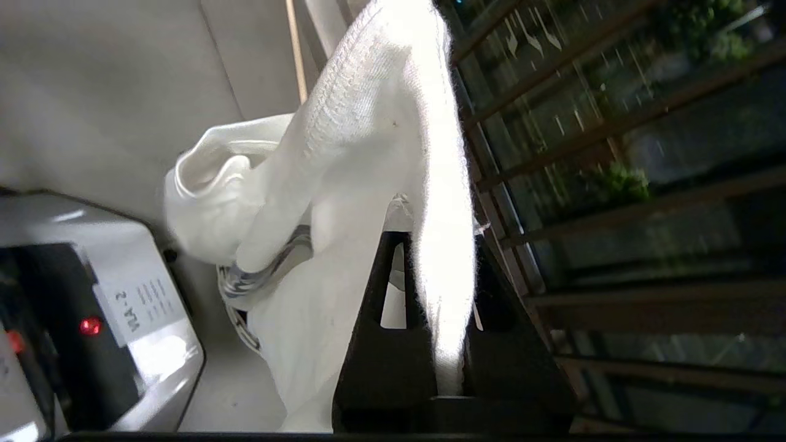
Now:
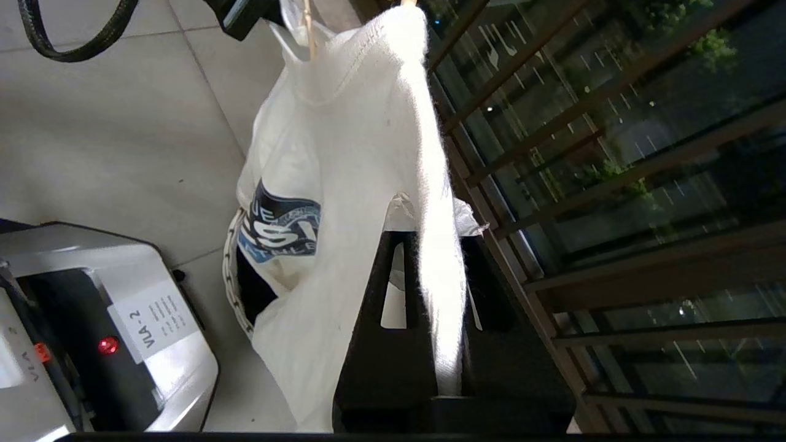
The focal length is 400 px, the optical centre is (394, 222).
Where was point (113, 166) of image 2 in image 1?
[110, 131]
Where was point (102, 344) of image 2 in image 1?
[84, 324]
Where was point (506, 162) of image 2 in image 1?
[521, 173]
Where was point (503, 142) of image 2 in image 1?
[520, 149]
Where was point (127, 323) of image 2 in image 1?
[112, 304]
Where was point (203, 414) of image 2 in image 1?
[186, 398]
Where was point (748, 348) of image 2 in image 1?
[748, 394]
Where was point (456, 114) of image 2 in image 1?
[475, 115]
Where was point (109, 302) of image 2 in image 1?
[95, 280]
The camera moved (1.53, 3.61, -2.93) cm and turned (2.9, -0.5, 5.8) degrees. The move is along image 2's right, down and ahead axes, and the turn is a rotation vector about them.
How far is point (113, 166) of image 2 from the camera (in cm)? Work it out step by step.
Match in image 1: (110, 131)
Lens distortion: small
Without the rotation = (110, 131) rotated by (-2.9, 0.5, -5.8) degrees = (111, 181)
Shift in y = 181 − 166 = 15 px
Pixels from centre = 181 − 222 = -41 px
Depth = (focal length × move down − pixels from centre × move ahead) / shift = (400 × 3.61 − (-41) × (-2.93)) / 15 = (1444 − 120.13) / 15 = 1323.87 / 15 = 88.3 cm
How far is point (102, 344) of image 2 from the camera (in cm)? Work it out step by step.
Match in image 1: (84, 324)
Lens distortion: small
Without the rotation = (84, 324) rotated by (-2.9, 0.5, -5.8) degrees = (98, 376)
Shift in y = 376 − 344 = 32 px
Pixels from centre = 376 − 222 = 154 px
Depth = (focal length × move down − pixels from centre × move ahead) / shift = (400 × 3.61 − 154 × (-2.93)) / 32 = (1444 − (-451.22)) / 32 = 1895.22 / 32 = 59.2 cm
